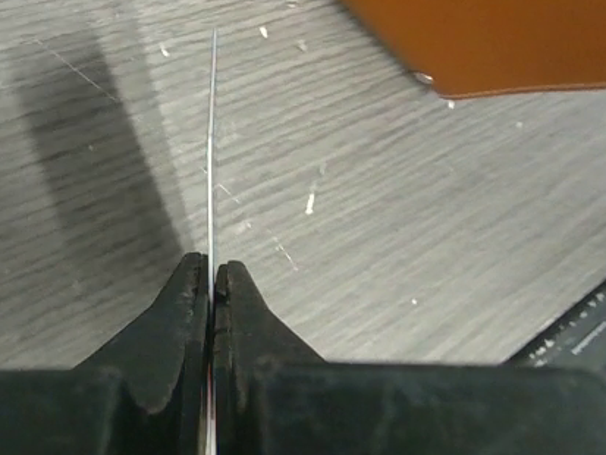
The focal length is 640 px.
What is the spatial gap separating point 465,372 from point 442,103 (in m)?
0.22

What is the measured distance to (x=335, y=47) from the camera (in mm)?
206

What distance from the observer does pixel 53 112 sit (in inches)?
5.82

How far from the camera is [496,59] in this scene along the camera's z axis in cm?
20.3

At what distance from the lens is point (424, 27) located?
0.20m

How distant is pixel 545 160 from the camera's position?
0.30 m

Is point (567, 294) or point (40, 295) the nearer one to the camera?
point (40, 295)

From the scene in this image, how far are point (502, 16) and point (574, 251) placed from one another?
188mm

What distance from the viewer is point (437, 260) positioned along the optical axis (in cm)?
26.3

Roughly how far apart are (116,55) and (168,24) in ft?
0.06

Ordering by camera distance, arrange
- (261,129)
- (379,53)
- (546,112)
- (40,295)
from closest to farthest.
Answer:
(40,295), (261,129), (379,53), (546,112)

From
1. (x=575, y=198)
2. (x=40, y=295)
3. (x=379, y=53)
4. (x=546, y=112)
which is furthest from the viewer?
(x=575, y=198)

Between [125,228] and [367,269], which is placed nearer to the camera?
[125,228]

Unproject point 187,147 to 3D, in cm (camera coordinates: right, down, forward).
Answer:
(-3.3, -2.3, 17.5)

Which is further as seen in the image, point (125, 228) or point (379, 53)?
point (379, 53)

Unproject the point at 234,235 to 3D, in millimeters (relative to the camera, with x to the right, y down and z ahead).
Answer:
(-21, 2, 192)

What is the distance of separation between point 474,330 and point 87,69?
206 mm

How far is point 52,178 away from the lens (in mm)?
150

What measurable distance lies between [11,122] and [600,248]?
31.4 centimetres

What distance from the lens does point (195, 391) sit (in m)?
0.08

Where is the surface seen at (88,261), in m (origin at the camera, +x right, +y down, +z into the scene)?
(-0.056, 0.009, 0.161)

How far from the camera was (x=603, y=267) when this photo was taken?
36.3cm

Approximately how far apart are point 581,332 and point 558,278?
4.6 centimetres
